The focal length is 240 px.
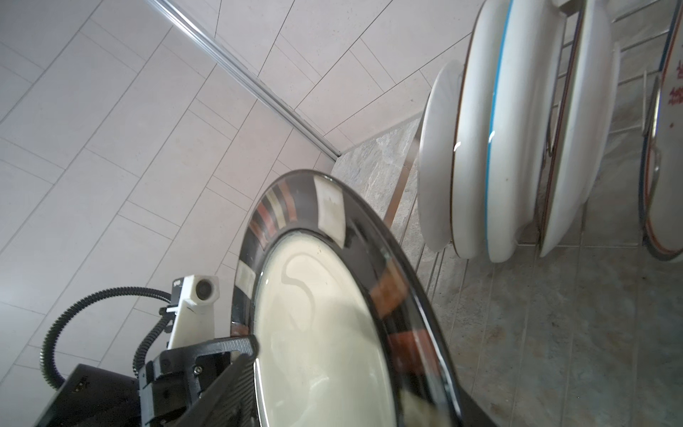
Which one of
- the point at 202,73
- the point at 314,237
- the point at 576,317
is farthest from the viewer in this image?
the point at 202,73

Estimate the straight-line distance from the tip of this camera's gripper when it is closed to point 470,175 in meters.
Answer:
0.133

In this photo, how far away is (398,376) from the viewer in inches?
3.20

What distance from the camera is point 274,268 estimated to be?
17.9 centimetres

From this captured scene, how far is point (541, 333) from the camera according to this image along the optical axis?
215mm

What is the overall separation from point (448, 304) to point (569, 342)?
0.108 meters

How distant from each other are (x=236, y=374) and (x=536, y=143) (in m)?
0.186

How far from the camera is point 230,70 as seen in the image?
2.283 feet

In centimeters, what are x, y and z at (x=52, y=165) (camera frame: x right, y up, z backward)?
(-60.4, 13.5, -52.5)

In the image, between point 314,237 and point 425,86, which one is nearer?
point 314,237

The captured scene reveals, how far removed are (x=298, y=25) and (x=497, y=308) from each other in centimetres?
61.3

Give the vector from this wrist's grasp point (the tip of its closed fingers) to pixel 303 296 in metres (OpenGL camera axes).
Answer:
(-0.016, 0.010, -0.060)

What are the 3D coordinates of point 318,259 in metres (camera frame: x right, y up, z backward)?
(-0.006, -0.015, -0.131)

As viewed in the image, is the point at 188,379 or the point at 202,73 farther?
the point at 202,73

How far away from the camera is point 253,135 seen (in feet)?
2.419

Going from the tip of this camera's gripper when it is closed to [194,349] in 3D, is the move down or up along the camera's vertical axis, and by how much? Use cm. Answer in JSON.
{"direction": "down", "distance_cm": 5.3}

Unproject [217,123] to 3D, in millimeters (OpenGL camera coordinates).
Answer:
(-319, 287, -688)

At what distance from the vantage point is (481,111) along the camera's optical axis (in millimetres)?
136

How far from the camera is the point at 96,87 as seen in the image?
0.562 m

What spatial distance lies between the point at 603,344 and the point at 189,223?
2.494 ft

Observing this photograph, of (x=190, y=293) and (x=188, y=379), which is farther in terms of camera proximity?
(x=190, y=293)

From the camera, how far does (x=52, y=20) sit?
52.9cm

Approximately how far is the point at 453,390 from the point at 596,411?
20.9cm

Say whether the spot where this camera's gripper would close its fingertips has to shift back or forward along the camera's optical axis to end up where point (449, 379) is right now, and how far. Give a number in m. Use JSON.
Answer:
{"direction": "back", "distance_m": 0.028}

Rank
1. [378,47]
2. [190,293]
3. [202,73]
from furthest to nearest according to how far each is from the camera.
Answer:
[202,73] → [378,47] → [190,293]

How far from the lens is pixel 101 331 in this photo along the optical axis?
0.557m

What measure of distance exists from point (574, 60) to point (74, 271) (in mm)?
828
